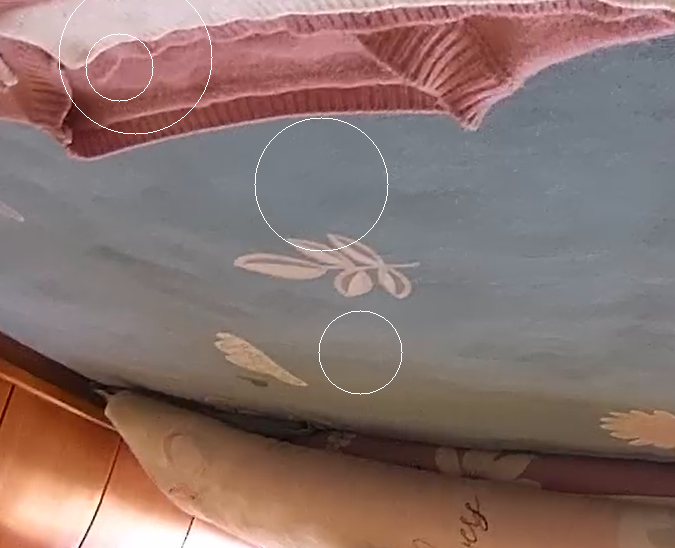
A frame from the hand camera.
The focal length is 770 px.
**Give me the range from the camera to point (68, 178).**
44.2 cm.

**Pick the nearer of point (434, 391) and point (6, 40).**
Point (6, 40).

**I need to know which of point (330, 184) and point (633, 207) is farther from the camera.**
Point (330, 184).

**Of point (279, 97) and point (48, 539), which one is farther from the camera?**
Point (48, 539).

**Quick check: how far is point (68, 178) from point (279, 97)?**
20.8 cm.

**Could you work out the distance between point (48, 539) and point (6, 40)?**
111.2 cm.

